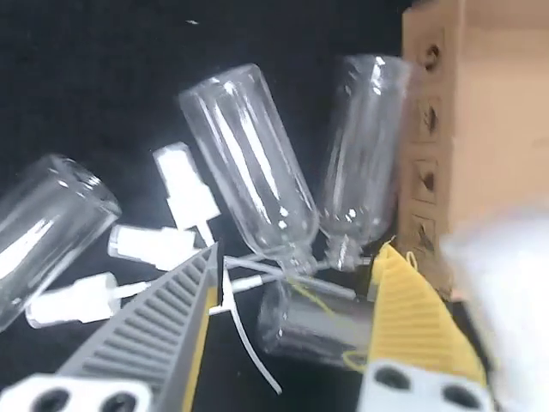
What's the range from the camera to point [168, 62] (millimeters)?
209
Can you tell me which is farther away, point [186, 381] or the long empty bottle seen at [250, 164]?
long empty bottle seen at [250, 164]
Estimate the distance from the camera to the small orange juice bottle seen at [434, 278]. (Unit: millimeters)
not found
